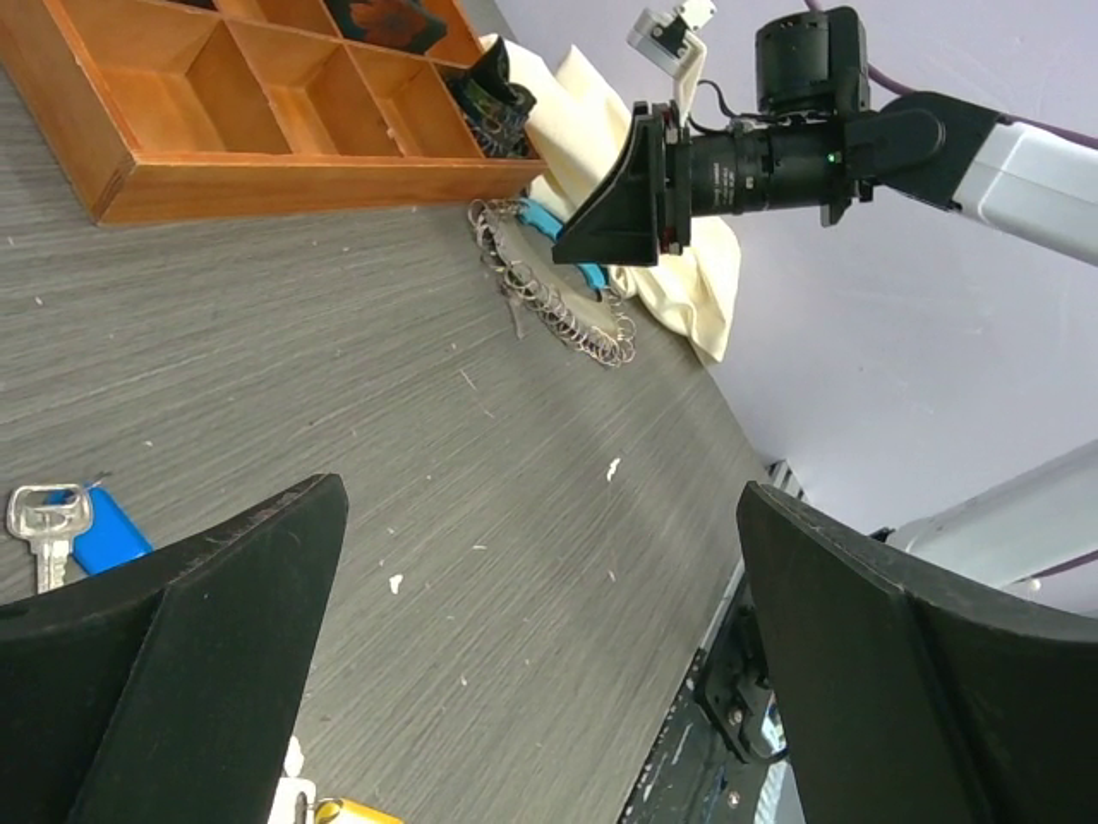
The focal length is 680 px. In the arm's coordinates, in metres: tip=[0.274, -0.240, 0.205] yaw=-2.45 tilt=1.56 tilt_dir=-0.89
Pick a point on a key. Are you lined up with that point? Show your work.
Key: at (47, 515)
Spot straight below the gripper: (191, 677)
Error right in the picture ~ -0.068 m
Error up in the picture ~ 0.039 m
Picture right, in the arm's axes = (cos(yaw), sin(yaw)) = (cos(-2.45), sin(-2.45)) = (-0.770, -0.638)
Picture up, in the arm's axes = (-sin(yaw), cos(yaw)) = (0.638, -0.770)
Move = error right * picture right + error up * picture up = -0.068 * (-0.770, -0.638) + 0.039 * (0.638, -0.770) = (0.077, 0.013) m
Target = tip + move = (0.274, -0.240) + (0.077, 0.013) = (0.351, -0.227) m
Length of the move = sqrt(0.077**2 + 0.013**2) = 0.078 m
Lined up (within 0.02 m)? 0.078 >= 0.02, so no
